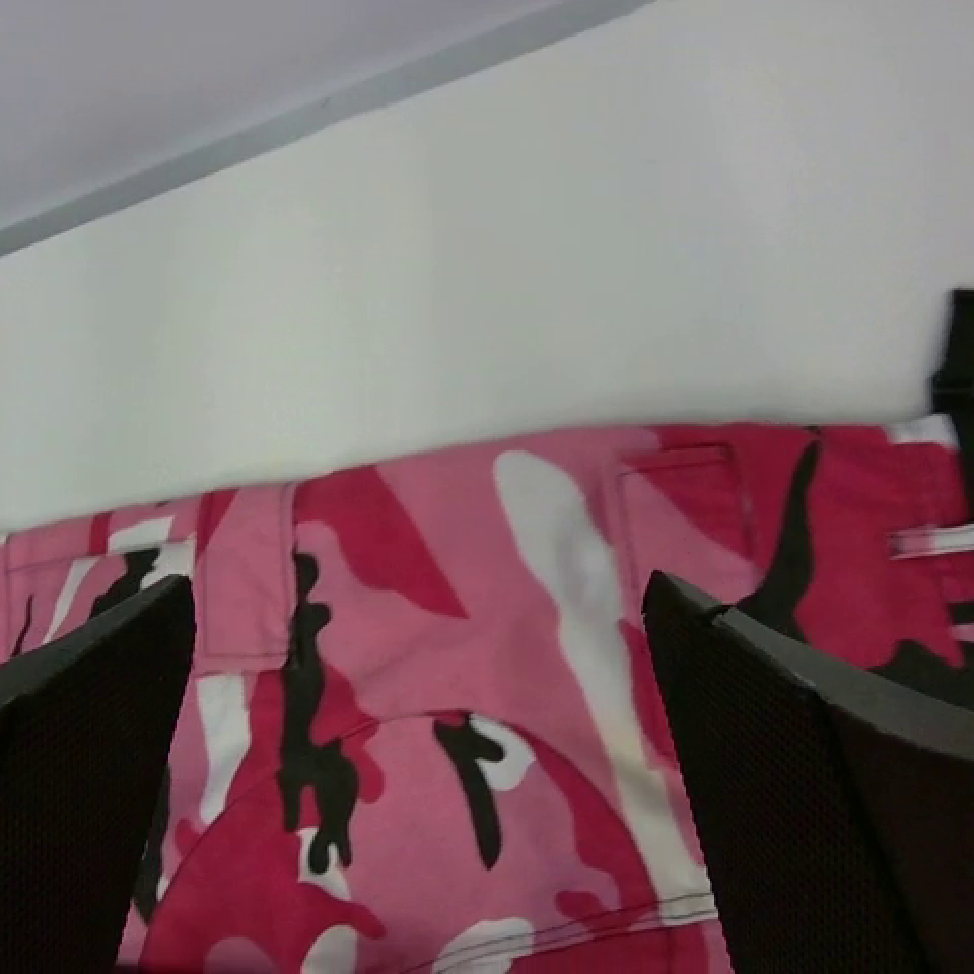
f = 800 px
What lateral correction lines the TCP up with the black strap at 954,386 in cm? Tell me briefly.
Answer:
For the black strap at 954,386: 21.5 centimetres right.
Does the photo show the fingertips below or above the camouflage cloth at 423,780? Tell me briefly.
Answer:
In the photo, the fingertips are above the camouflage cloth at 423,780.
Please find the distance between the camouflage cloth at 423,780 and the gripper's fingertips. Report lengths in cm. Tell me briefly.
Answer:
Distance is 24.1 centimetres.
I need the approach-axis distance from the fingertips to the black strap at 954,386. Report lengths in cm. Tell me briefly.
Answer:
Roughly 15.3 centimetres.
